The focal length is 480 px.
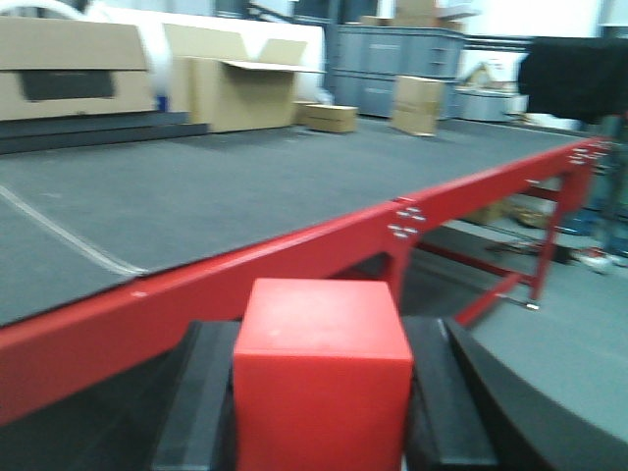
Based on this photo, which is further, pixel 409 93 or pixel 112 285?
pixel 409 93

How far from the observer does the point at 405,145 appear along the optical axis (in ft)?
5.71

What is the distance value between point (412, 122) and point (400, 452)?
2.00 meters

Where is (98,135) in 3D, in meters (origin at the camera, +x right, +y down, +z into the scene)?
(-0.622, -0.237, 1.397)

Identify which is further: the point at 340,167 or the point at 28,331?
the point at 340,167

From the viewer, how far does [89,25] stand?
110.6 cm

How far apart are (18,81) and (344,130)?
1.12 meters

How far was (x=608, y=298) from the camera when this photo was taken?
7.950 feet

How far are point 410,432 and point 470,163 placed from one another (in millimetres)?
1482

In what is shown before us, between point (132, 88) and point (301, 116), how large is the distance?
74.8cm

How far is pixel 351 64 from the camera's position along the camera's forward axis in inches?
104.02

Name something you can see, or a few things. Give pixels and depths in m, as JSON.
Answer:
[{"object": "magnetic block", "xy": [322, 378], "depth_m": 0.093}, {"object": "grey mat", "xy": [197, 197], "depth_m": 1.018}]

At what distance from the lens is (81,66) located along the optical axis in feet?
4.33

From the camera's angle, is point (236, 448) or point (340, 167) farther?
point (340, 167)

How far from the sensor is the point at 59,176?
3.670 ft

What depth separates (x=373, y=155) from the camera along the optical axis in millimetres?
1535

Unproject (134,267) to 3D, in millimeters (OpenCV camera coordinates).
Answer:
(-254, 69, 682)

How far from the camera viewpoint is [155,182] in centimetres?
111.5
